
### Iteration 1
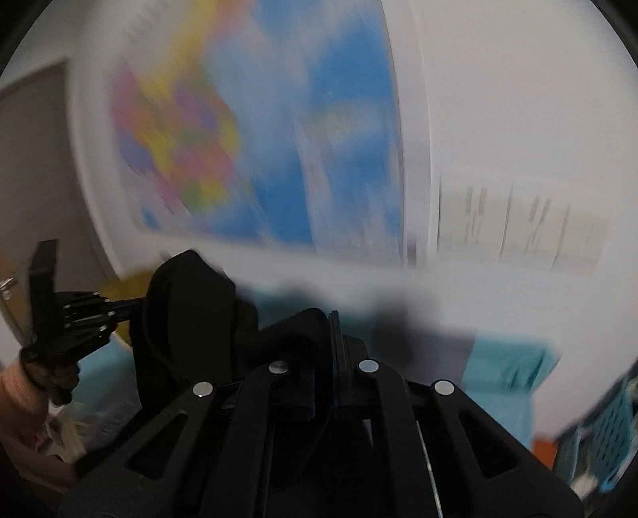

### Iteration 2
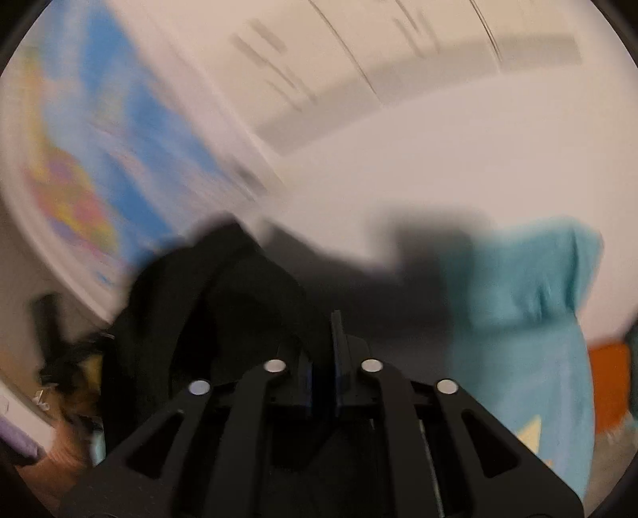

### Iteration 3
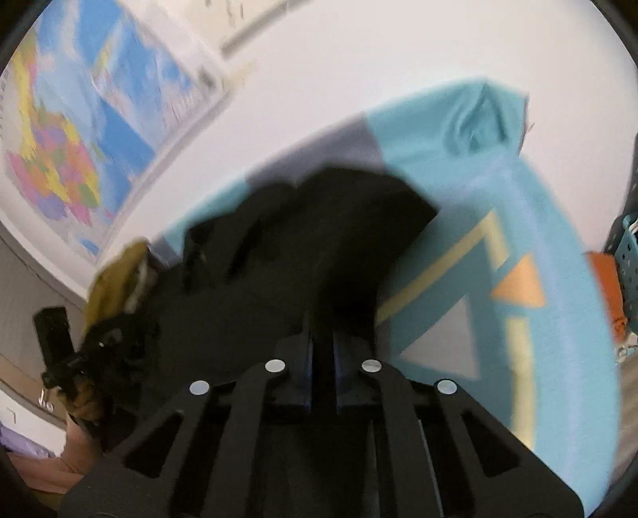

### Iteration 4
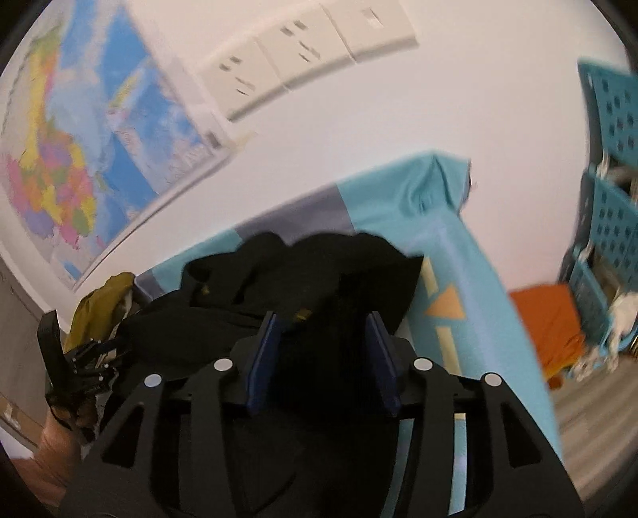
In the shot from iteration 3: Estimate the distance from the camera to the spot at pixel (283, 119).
The spot at pixel (283, 119) sits about 27.2 cm away.
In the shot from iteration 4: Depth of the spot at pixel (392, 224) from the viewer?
Somewhere near 30.5 cm.
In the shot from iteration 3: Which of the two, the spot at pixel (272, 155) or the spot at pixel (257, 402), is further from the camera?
Probably the spot at pixel (272, 155).
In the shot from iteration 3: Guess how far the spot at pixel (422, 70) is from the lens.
The spot at pixel (422, 70) sits about 19.6 cm away.
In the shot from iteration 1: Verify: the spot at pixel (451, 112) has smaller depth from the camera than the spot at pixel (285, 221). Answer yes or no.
yes
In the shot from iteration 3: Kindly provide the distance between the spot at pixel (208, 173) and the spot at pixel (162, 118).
I get 12.2 cm.
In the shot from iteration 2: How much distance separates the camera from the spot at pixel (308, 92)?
I'd say 16.2 cm.
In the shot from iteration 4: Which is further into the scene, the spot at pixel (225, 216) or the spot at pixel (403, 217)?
That's the spot at pixel (225, 216).
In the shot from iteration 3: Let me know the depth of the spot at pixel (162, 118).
I'd estimate 26.1 cm.
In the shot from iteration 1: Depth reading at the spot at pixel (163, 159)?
Maybe 49.6 cm.
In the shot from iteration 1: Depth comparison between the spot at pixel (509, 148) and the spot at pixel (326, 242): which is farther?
The spot at pixel (326, 242).
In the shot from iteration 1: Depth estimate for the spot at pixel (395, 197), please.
Roughly 32.3 cm from the viewpoint.
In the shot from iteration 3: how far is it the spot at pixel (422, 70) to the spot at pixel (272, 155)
Estimated: 22.5 cm.
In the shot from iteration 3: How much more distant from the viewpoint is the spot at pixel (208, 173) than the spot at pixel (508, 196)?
Depth difference is 20.7 cm.
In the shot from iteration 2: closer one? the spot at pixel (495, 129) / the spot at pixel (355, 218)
Pretty sure it's the spot at pixel (495, 129).
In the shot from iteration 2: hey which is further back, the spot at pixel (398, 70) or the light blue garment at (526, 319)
I think the light blue garment at (526, 319).
